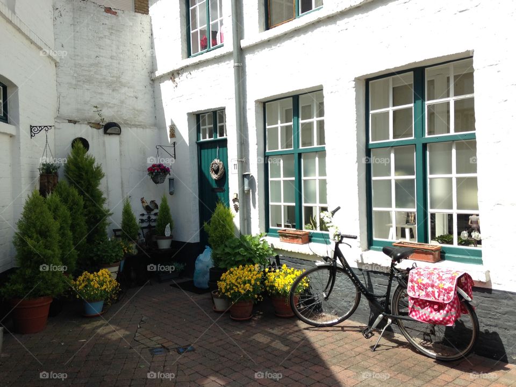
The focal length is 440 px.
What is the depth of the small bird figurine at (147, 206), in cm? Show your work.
Edges: (140, 198), (154, 210)
Real span ≈ 35.7 cm
Span in pixels = √((154 − 140)² + (210 − 198)²) = 18 px
Depth = focal length × real span ÷ span in pixels = 440 × 35.7 ÷ 18 = 872.7 cm
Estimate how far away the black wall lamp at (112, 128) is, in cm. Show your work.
Edges: (103, 128), (121, 128)
Real span ≈ 33.5 cm
Span in pixels = 121 − 103 = 18 px
Depth = focal length × real span ÷ span in pixels = 440 × 33.5 ÷ 18 = 818.9 cm
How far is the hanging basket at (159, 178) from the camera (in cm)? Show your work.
Edges: (150, 177), (166, 176)
Real span ≈ 31.4 cm
Span in pixels = √((166 − 150)² + (177 − 176)²) = 16 px
Depth = focal length × real span ÷ span in pixels = 440 × 31.4 ÷ 16 = 863.5 cm
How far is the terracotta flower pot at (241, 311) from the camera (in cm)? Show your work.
Edges: (229, 310), (253, 310)
Real span ≈ 31.8 cm
Span in pixels = 253 − 229 = 24 px
Depth = focal length × real span ÷ span in pixels = 440 × 31.8 ÷ 24 = 583.0 cm
